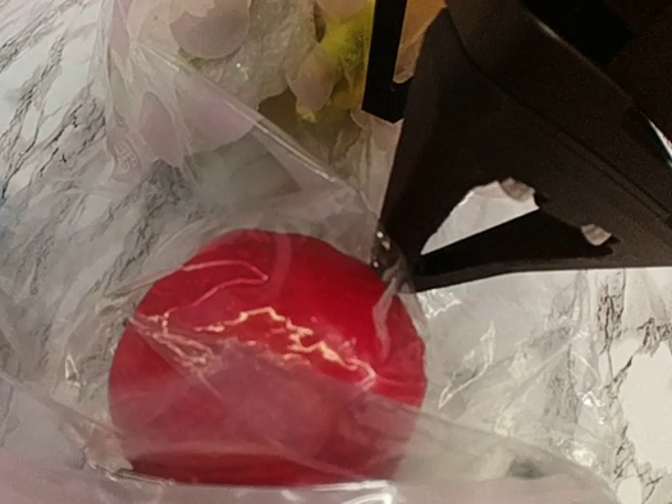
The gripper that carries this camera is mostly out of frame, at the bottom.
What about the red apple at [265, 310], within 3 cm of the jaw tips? No.
